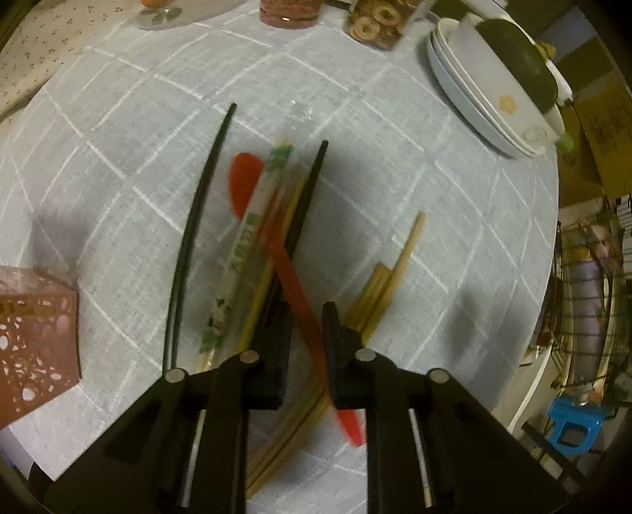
From where the picture was taken, the point at x=188, y=166 is about 12 centimetres away.
The distance from the camera to the point at x=373, y=226 is 14 centimetres.
Between the point at x=467, y=251 and the point at x=230, y=257, the one that lies farther from the camera is the point at x=467, y=251.
Measured in 3D, the distance from the point at x=373, y=226 to the point at x=230, y=257 is 8 centimetres.
From the lens, the point at x=405, y=209 is about 14 centimetres away.
